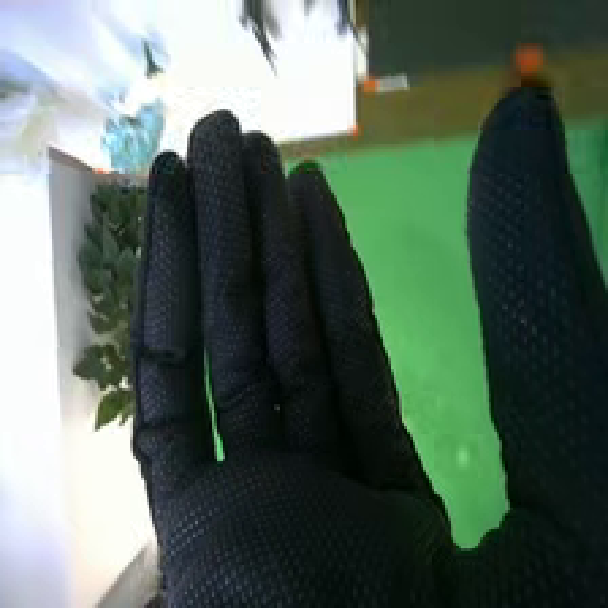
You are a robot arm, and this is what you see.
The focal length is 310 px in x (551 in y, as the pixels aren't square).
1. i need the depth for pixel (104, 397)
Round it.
Approx. 279 centimeters
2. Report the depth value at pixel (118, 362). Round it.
Approx. 283 centimeters
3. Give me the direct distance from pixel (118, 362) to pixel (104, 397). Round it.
Approx. 21 centimeters
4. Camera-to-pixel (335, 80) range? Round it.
Approx. 24 centimeters
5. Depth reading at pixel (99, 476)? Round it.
Approx. 279 centimeters
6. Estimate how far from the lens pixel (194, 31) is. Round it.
Approx. 18 centimeters
